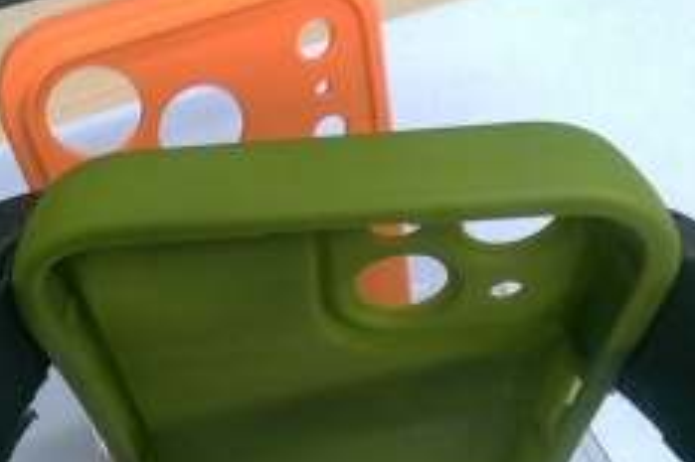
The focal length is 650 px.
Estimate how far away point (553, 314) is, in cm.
8.9
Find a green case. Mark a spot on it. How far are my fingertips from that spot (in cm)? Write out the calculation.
Where the fingertips would meet: at (320, 227), depth ≈ 11.4 cm
Green case: at (311, 412), depth ≈ 9.9 cm
Forward = object depth − fingertip depth = 9.9 − 11.4 = -1.5 cm
Right of the fingertips ≈ -0.3 cm
Down from the fingertips ≈ 2.7 cm
Total distance = √(forward² + right² + down²) = √((-1.5)² + (-0.3)² + 2.7²) = 3.1 cm
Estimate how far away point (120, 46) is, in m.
0.11
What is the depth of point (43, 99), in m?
0.11
